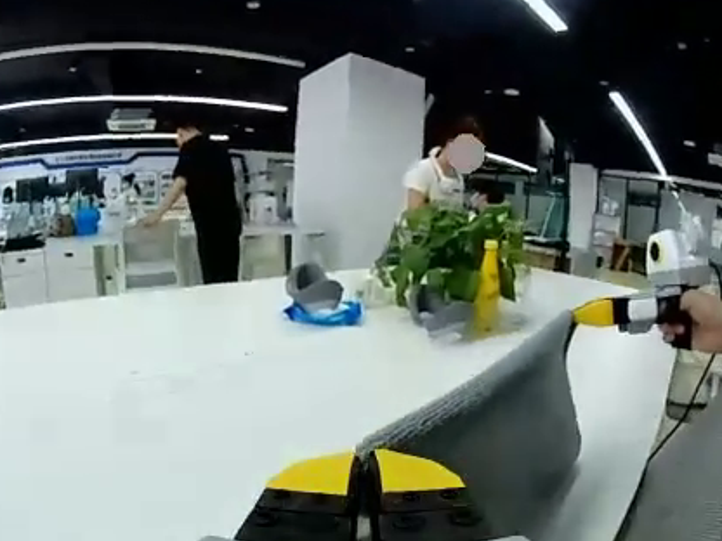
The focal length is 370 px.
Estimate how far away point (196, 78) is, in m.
3.861
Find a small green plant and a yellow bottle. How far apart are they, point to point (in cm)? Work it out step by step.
Small green plant: at (434, 248), depth: about 83.7 cm
Yellow bottle: at (488, 292), depth: about 79.7 cm
Offset across the image: about 15.4 cm
Depth offset = 83.7 - 79.7 = 4.0 cm
Straight-line distance = sqrt(offset across the image^2 + depth offset^2) = sqrt(15.4^2 + 4.0^2) = 15.9 cm
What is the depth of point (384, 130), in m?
3.592
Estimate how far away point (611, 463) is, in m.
0.344
